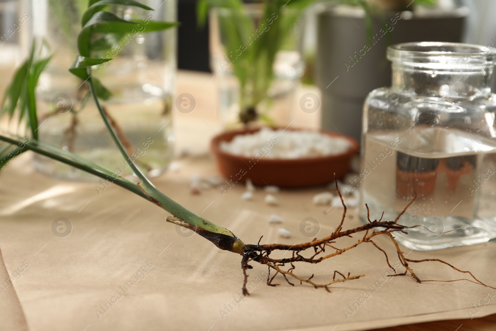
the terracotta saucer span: 4.2 inches.
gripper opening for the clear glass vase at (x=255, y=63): 3.4 inches.
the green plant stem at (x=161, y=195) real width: 0.3 inches.
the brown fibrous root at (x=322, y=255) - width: 2.5 inches.
